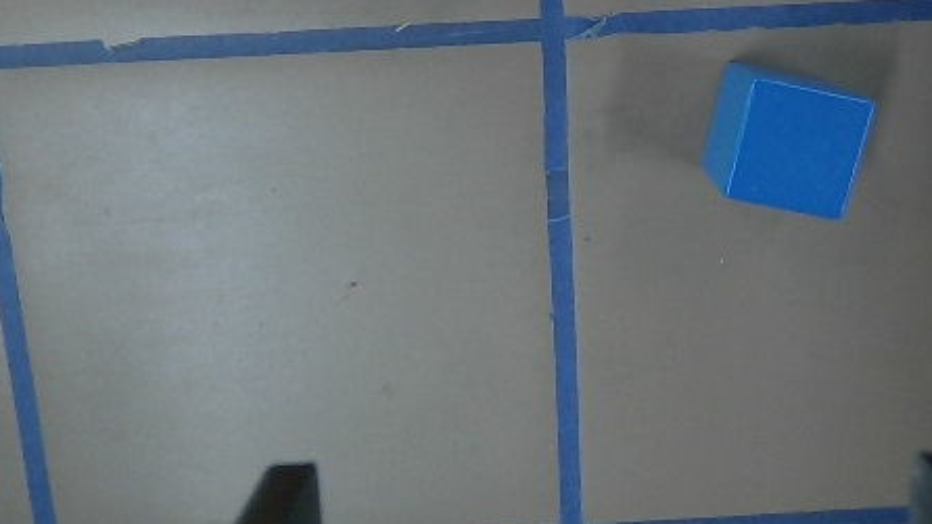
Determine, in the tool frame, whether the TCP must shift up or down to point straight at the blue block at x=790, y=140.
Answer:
Up
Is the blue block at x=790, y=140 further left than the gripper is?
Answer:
No
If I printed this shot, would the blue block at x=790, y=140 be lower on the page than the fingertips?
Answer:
No
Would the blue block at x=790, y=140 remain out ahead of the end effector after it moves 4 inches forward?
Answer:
Yes
